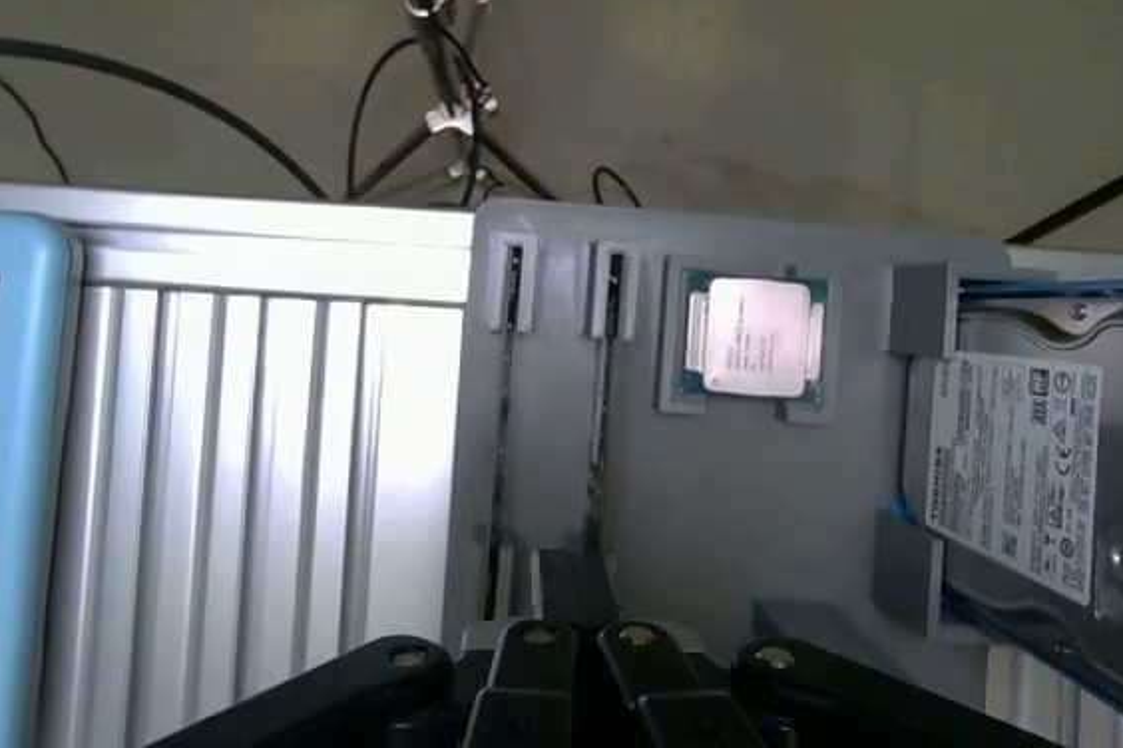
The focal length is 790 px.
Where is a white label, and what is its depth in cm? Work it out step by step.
Position in the image: (1014, 420)
Edge pixels: (1007, 565), (1018, 359)
Size in the image = √((1018 - 1007)² + (565 - 359)²) = 206 px
Actual size ≈ 6.1 cm
Distance = focal length · actual size / size in the image = 790 · 6.1 / 206 = 23.4 cm
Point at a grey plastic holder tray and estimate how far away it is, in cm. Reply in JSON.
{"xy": [739, 500], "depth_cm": 29.5}
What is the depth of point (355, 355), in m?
0.31
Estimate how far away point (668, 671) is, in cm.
9.8
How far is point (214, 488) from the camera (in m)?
0.30
